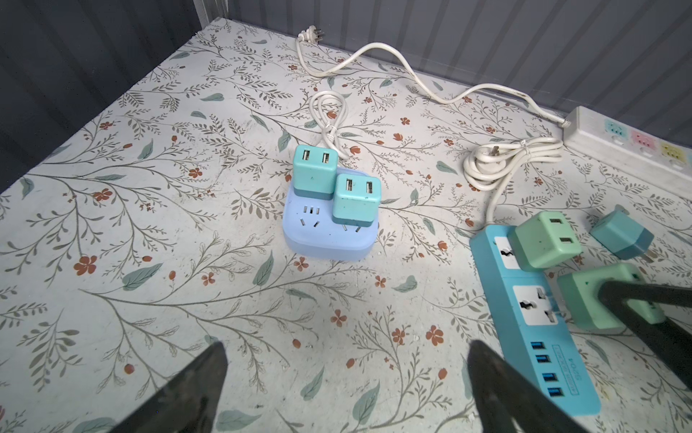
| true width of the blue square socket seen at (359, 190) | 0.040 meters |
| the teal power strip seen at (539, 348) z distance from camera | 0.209 meters |
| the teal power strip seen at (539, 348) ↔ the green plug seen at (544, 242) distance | 0.086 meters |
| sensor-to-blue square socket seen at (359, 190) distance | 0.212 meters |
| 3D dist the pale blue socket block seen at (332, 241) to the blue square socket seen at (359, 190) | 0.054 meters |
